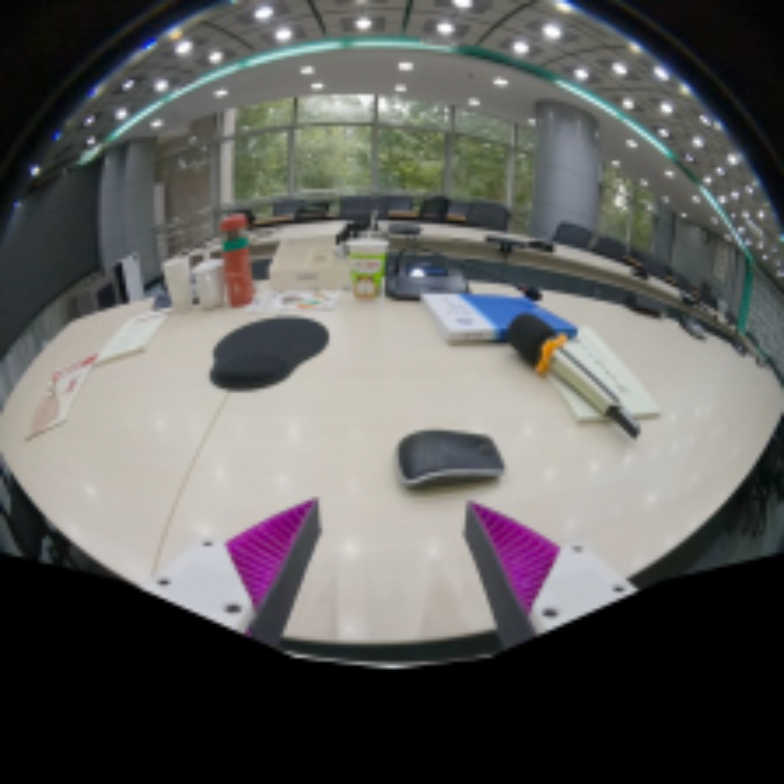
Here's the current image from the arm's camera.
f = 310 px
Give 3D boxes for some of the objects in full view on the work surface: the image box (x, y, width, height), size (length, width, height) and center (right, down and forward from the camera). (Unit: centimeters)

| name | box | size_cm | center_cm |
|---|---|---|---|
| black electronic device | [399, 430, 105, 56] | [10.2, 5.0, 2.7] | [5.7, 6.8, 28.7] |

